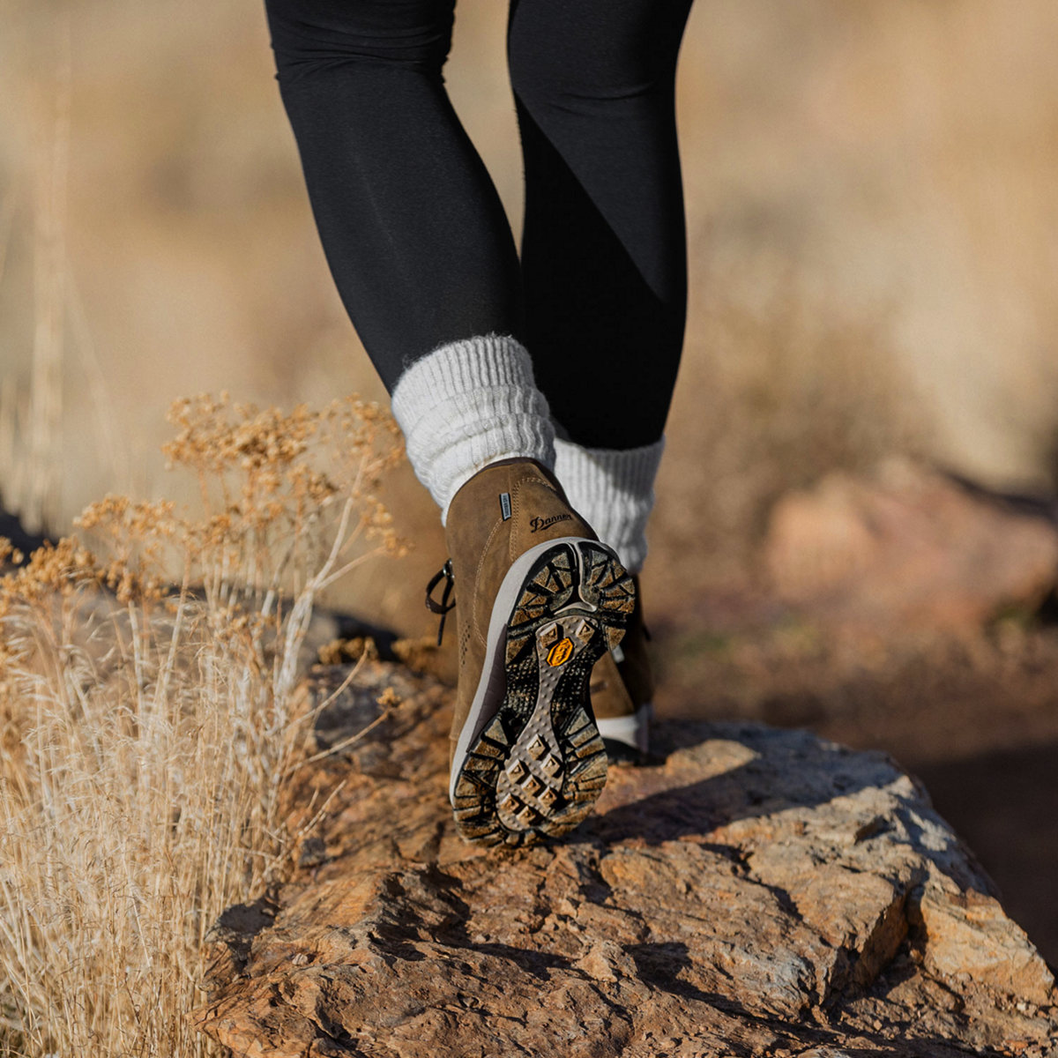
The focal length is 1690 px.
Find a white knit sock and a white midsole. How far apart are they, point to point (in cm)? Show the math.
White knit sock: pixel (471, 413), depth ≈ 125.3 cm
White midsole: pixel (499, 649), depth ≈ 122.3 cm
Gap across the image ≈ 17.5 cm
Depth gap = 125.3 − 122.3 = 3.0 cm
Total distance = √(gap across the image² + depth gap²) = √(17.5² + 3.0²) = 17.8 cm
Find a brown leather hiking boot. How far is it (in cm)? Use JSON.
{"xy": [525, 652], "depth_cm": 122.8}
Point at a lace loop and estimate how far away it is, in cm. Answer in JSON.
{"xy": [444, 596], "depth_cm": 137.6}
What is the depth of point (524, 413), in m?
1.278
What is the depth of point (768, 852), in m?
1.466
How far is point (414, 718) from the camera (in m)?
1.766
